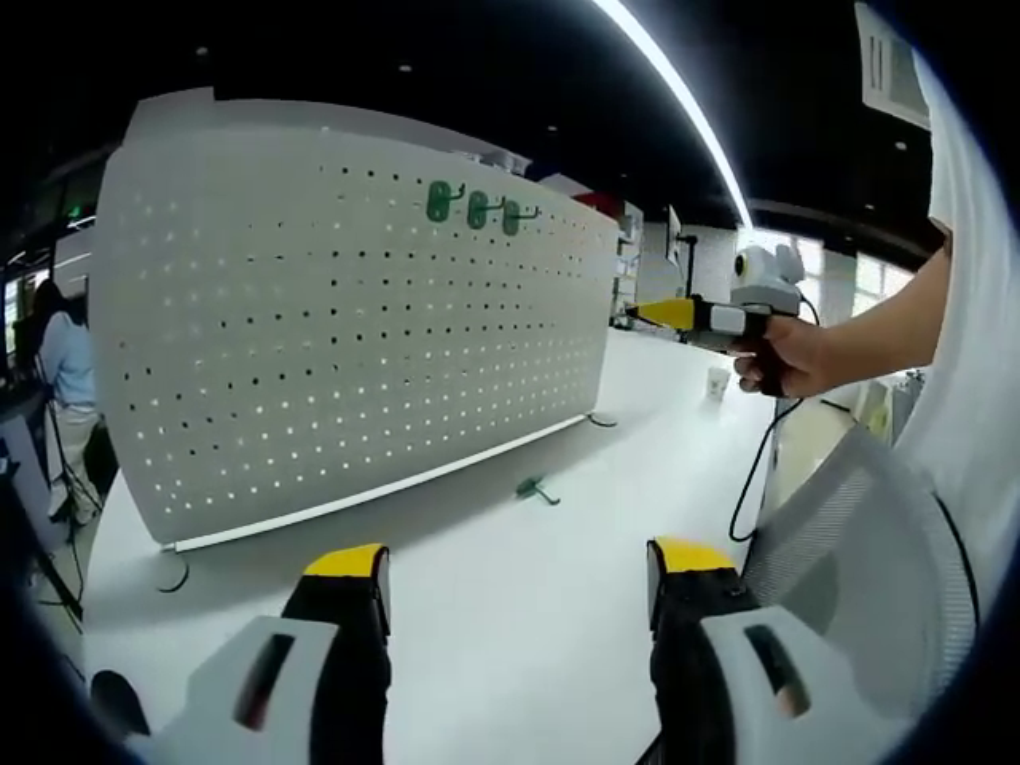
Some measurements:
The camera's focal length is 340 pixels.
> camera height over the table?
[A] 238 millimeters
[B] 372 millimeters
A
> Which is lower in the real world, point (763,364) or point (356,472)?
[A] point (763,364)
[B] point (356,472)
B
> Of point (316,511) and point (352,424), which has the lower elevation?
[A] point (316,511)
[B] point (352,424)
A
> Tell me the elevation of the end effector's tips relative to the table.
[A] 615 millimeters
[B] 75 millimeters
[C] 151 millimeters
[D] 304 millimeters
C
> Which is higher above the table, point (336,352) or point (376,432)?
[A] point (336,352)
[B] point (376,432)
A
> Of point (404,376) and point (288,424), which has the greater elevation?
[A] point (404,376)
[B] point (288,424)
A
